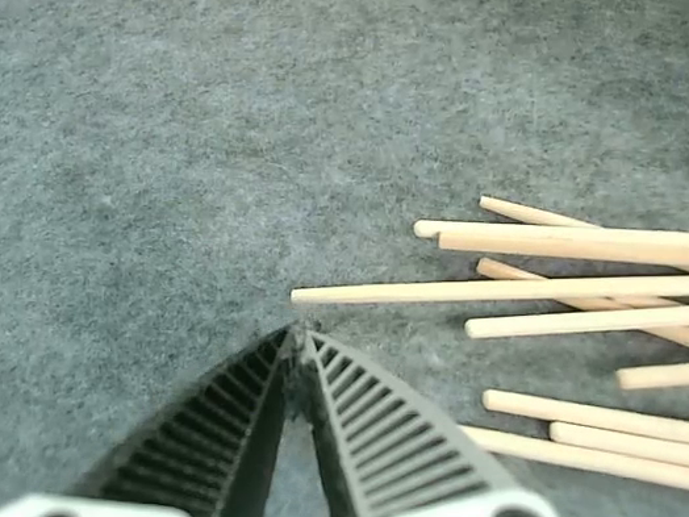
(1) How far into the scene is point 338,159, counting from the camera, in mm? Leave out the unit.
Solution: 219
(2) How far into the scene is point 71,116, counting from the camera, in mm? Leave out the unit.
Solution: 242
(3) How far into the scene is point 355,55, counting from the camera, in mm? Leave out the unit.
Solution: 241
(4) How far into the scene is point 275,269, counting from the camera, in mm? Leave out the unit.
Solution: 201
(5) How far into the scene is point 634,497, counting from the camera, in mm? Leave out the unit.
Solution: 160
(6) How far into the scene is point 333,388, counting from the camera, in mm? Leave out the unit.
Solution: 110
